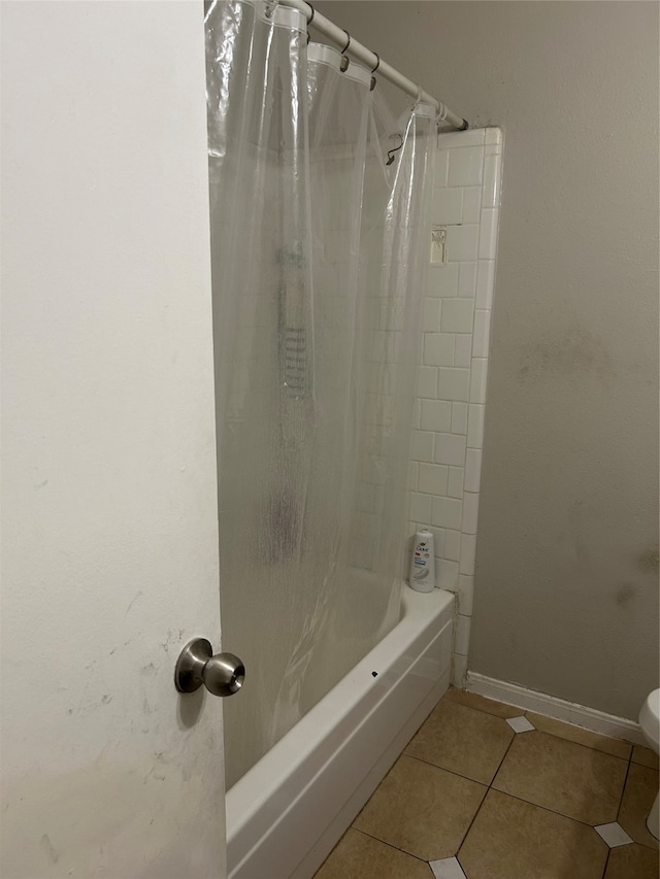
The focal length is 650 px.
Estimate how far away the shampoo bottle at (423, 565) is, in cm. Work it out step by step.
Edge pixels: (422, 529), (422, 593)
Actual size: about 21.1 cm
Size in the image = 593 - 529 = 64 px
Depth = focal length * actual size / size in the image = 650 * 21.1 / 64 = 214.3 cm
